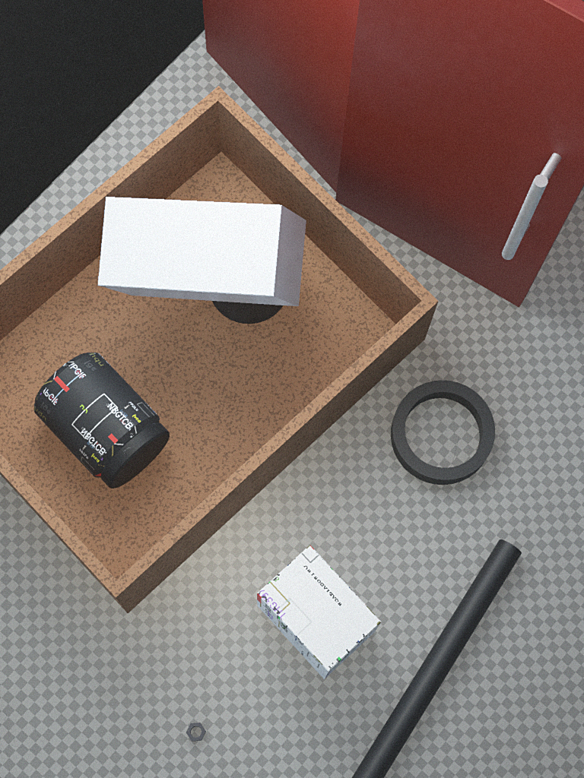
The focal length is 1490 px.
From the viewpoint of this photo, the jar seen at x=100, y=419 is 1.38 m away.
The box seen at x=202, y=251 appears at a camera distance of 1.31 m.
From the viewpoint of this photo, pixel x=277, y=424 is 1.47 m away.
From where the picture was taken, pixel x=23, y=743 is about 1.38 m away.
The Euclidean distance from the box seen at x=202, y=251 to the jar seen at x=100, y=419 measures 0.19 m.
